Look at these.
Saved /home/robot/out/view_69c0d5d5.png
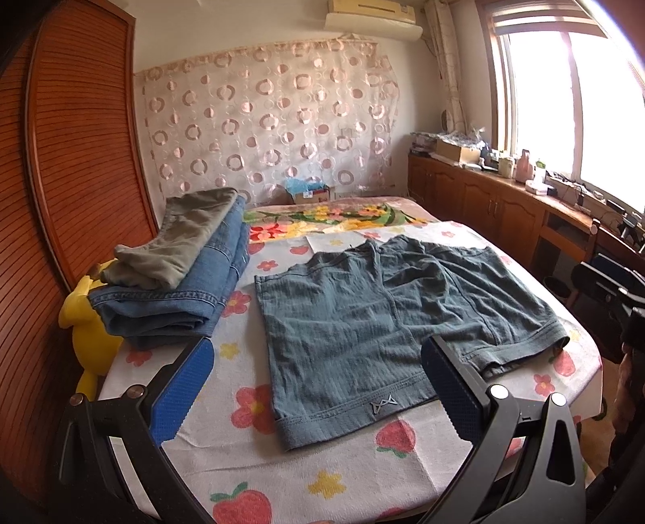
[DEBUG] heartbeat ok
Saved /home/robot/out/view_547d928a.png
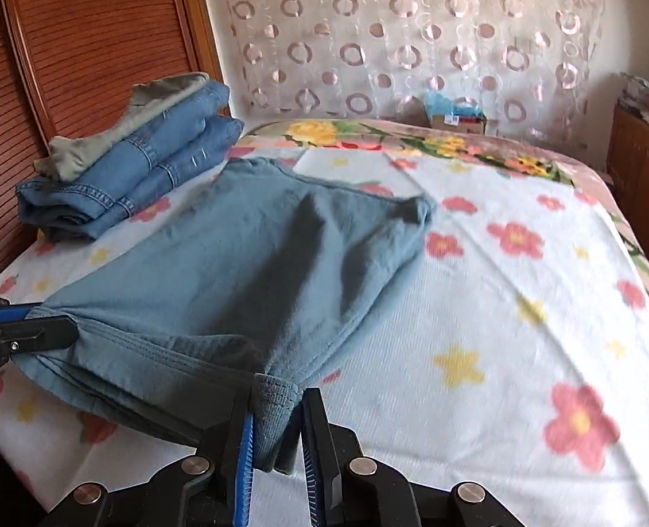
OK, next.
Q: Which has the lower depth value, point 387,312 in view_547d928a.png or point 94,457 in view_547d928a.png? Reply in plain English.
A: Point 94,457 in view_547d928a.png, I think.
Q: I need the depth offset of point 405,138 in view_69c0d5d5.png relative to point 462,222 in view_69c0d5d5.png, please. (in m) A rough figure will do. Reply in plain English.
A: Point 405,138 in view_69c0d5d5.png is farther by 0.3 meters.
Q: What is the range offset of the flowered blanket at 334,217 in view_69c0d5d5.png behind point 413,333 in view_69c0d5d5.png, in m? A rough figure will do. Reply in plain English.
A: Around 1.0 meters deeper.
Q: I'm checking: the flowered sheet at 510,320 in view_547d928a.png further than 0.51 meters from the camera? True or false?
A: False.
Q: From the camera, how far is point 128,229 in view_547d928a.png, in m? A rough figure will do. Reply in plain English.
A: Roughly 0.4 meters from the viewpoint.
